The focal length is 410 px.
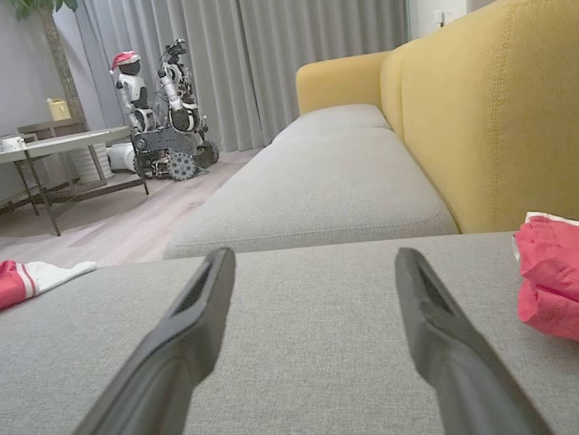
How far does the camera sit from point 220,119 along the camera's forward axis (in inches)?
156.34

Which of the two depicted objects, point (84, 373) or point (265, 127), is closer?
point (84, 373)

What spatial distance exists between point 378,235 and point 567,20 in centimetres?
40.5

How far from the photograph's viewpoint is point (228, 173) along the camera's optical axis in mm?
3028

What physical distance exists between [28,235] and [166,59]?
5.076 ft

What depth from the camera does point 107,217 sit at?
2368 millimetres

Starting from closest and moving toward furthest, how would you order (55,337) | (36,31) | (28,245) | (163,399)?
(163,399) < (55,337) < (28,245) < (36,31)

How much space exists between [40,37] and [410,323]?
13.720 ft

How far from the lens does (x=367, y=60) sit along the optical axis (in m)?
2.795

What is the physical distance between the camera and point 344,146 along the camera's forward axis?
1.280 metres

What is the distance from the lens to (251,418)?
0.898ft

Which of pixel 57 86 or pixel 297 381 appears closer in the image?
pixel 297 381

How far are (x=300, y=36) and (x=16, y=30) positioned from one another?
2231mm

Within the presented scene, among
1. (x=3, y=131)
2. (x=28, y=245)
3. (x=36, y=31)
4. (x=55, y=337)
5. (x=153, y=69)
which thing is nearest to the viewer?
(x=55, y=337)

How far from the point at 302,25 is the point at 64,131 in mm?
2124

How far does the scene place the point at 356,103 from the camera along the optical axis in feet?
9.310

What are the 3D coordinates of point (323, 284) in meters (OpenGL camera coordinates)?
(0.036, -0.070, -0.422)

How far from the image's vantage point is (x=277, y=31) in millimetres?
3643

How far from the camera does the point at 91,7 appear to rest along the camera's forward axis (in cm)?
383.3

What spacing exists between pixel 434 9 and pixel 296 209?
2150 millimetres

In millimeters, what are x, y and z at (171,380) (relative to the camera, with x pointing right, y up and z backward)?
(-21, -29, -72)

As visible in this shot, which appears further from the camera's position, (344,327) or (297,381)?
(344,327)

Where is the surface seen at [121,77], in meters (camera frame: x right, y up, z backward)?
(-1.468, 1.223, -3.647)
